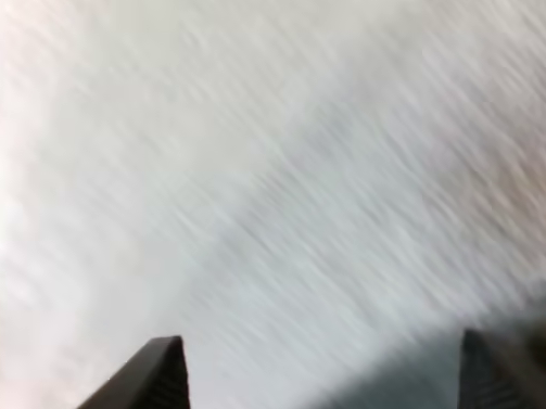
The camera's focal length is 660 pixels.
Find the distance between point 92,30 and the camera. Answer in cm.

31.9 centimeters.

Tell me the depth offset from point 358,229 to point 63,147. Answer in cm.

13.7 centimeters.

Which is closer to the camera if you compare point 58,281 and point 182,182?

Point 182,182.

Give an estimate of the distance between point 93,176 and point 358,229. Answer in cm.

16.9 centimeters.

